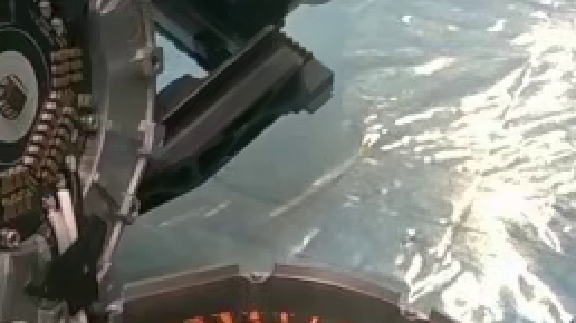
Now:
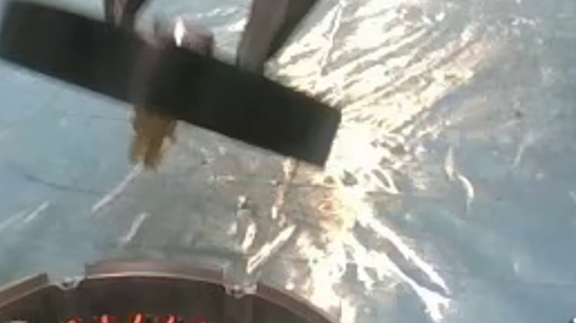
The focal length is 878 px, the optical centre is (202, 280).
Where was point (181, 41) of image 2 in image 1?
moved
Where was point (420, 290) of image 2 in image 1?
out of view
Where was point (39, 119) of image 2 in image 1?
hidden
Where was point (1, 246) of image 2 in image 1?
[182, 235]
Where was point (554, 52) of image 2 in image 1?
out of view
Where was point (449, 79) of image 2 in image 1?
out of view
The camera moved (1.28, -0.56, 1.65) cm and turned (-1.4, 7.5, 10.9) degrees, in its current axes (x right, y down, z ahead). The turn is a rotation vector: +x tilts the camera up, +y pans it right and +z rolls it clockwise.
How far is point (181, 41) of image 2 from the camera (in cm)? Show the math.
In image 1: it moved, so can't triangulate
Depth by eye: about 18.3 cm
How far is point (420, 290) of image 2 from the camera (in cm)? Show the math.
In image 1: out of view, so can't triangulate
Depth by eye: about 22.7 cm
